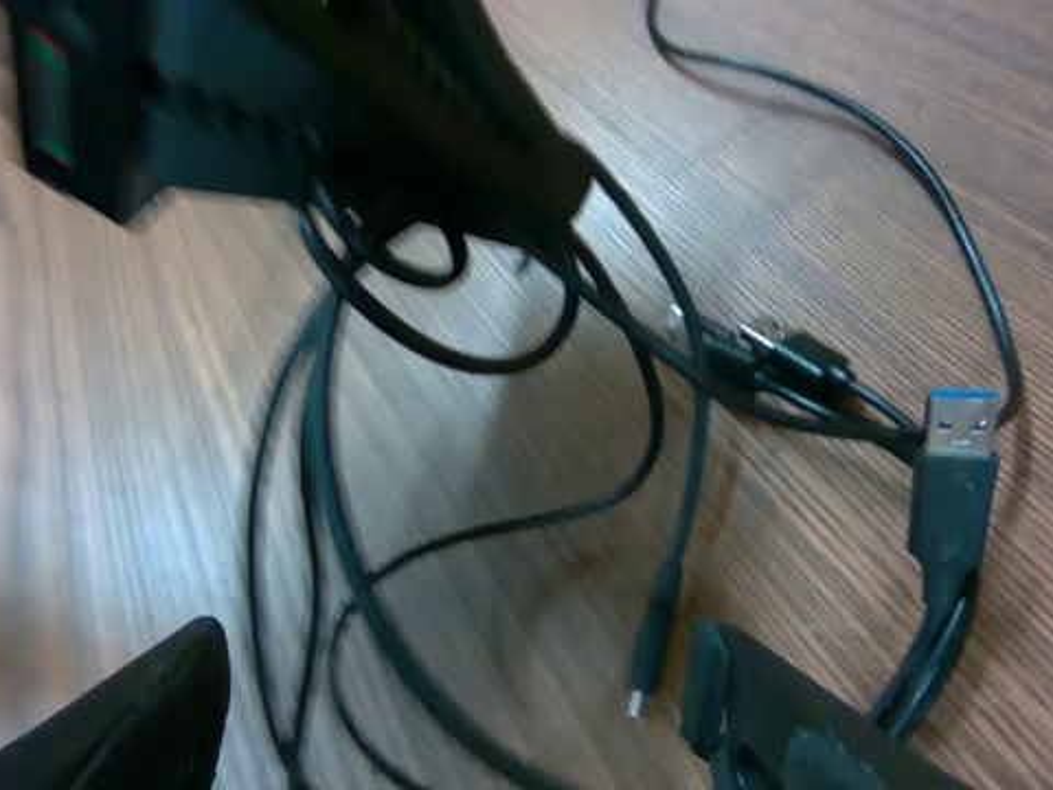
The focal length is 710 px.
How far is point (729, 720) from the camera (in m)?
0.085
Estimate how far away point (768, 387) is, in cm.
20.9
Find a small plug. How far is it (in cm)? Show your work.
Pixel: (657, 626)
Opposite edges: (633, 717), (672, 561)
Size in pixels = √((672 − 633)² + (717 − 561)²) = 161 px
Physical size ≈ 4.2 cm
Depth = focal length × physical size / size in pixels = 710 × 4.2 / 161 = 18.5 cm
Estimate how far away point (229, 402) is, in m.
0.294
